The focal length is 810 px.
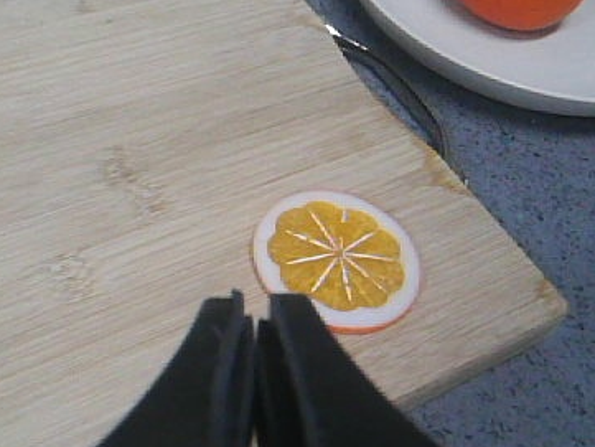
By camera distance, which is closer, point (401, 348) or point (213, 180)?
point (401, 348)

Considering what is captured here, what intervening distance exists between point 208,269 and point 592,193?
0.557 feet

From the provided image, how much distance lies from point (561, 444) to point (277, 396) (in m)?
0.20

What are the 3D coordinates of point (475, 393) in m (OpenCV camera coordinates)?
(0.059, 0.056, 0.278)

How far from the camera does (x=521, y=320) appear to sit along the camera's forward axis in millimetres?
283

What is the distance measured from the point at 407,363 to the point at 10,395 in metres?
0.12

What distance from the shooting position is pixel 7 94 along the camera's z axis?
1.004ft

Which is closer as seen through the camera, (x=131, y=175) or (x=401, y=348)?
(x=401, y=348)

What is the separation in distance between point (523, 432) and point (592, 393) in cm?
3.2

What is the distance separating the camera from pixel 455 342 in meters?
0.28

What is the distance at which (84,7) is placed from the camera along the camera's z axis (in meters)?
0.34

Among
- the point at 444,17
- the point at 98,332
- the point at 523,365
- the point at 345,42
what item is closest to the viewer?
the point at 98,332

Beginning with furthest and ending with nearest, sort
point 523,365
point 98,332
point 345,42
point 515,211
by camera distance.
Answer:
point 345,42, point 515,211, point 523,365, point 98,332

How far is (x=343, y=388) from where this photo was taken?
9.3cm

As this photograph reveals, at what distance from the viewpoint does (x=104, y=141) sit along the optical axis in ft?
0.99

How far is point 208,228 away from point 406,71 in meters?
0.14

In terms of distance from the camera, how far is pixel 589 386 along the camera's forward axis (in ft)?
0.94

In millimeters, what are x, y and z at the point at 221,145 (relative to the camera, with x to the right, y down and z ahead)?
(-29, -30, 309)

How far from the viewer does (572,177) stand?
0.35m

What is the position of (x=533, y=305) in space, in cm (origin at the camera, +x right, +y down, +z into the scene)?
(8.1, 2.8, 28.6)

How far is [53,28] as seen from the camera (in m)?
0.33

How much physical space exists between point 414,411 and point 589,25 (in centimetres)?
24.6

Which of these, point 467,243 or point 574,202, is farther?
point 574,202
